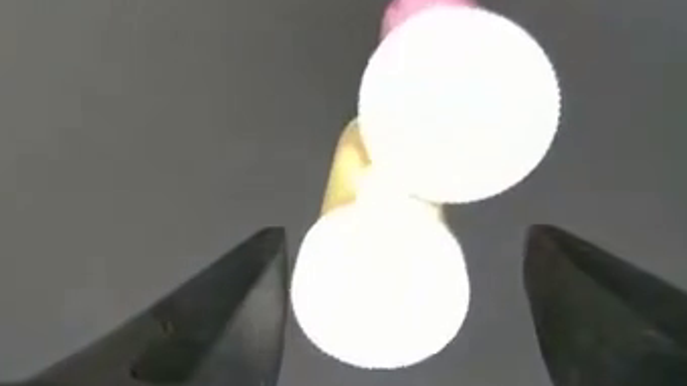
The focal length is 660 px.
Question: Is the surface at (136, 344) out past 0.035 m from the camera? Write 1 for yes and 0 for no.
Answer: 1

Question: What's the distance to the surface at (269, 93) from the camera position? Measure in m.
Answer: About 0.155 m.

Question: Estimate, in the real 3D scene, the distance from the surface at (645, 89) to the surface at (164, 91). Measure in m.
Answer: About 0.113 m.

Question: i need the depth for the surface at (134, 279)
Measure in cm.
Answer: About 17.9 cm.

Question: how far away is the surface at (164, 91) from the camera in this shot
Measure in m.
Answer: About 0.156 m.

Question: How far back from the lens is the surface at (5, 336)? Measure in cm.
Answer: About 19.0 cm.

